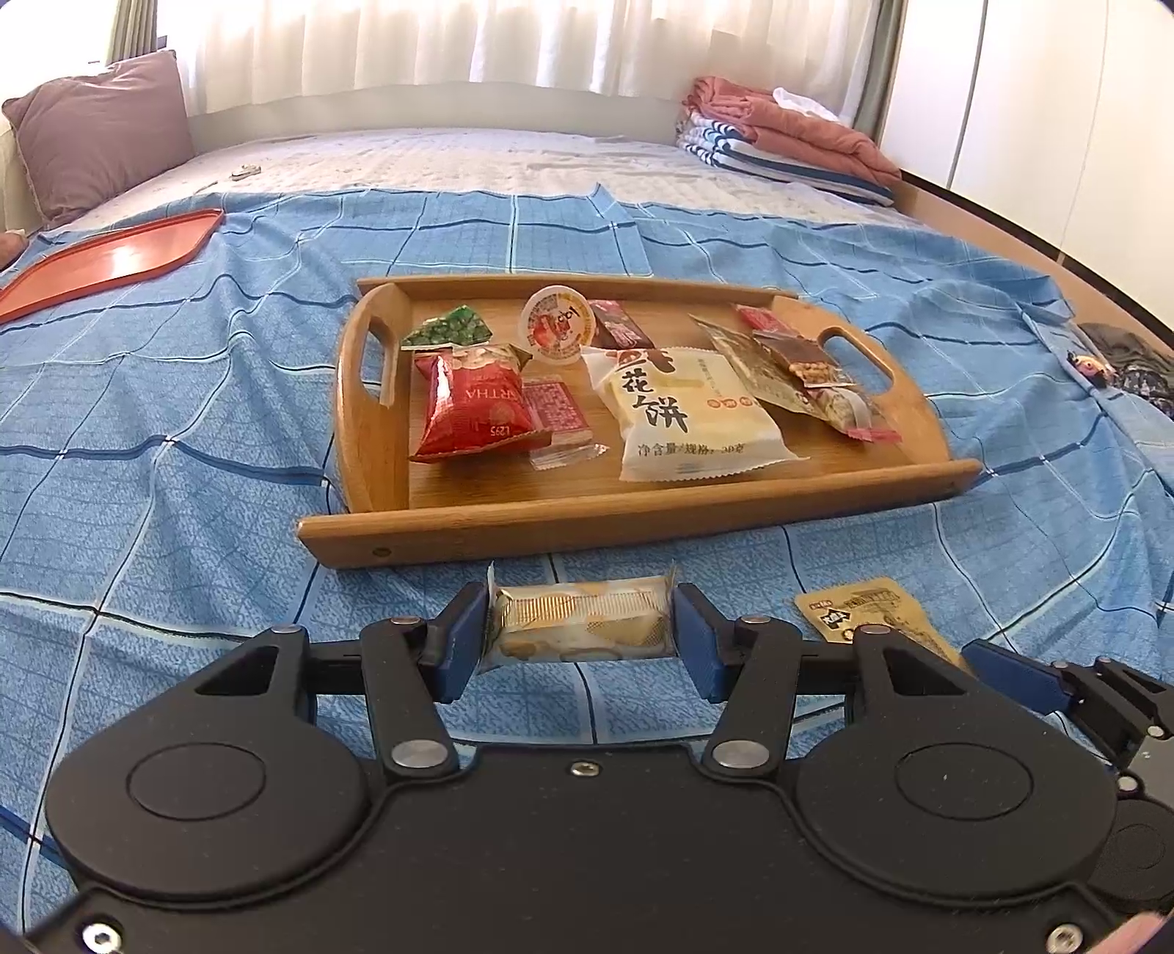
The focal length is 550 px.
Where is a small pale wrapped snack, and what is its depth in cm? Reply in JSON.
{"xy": [584, 621], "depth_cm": 13.9}
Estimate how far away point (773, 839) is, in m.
0.045
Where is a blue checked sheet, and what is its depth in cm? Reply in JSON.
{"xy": [184, 441], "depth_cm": 23.5}
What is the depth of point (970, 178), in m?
0.996
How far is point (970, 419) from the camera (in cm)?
38.0
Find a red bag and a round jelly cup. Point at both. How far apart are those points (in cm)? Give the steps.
Red bag: at (478, 404), depth: about 24.1 cm
Round jelly cup: at (558, 323), depth: about 32.5 cm
Gap across the image: about 6.6 cm
Depth gap = 32.5 - 24.1 = 8.4 cm
Straight-line distance = sqrt(gap across the image^2 + depth gap^2) = sqrt(6.6^2 + 8.4^2) = 10.7 cm
